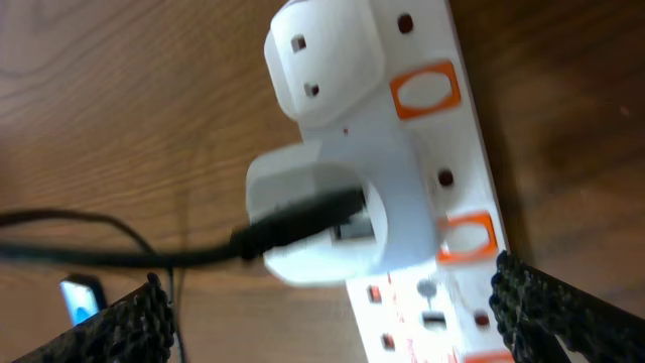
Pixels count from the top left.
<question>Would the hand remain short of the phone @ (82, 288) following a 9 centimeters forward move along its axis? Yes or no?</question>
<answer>yes</answer>
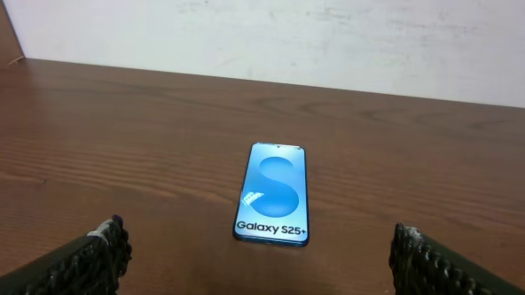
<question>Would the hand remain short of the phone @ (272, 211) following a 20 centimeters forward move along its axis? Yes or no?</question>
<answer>no</answer>
